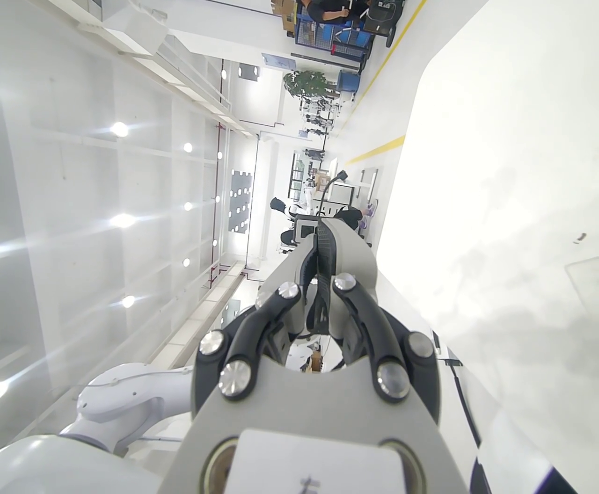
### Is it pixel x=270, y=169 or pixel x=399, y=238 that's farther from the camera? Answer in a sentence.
Between pixel x=270, y=169 and pixel x=399, y=238, the one lying at greater depth is pixel x=270, y=169.

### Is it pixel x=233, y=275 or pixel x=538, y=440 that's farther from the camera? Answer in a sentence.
Between pixel x=233, y=275 and pixel x=538, y=440, the one lying at greater depth is pixel x=233, y=275.

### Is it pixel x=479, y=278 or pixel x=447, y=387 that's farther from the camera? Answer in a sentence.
Between pixel x=479, y=278 and pixel x=447, y=387, the one lying at greater depth is pixel x=447, y=387.

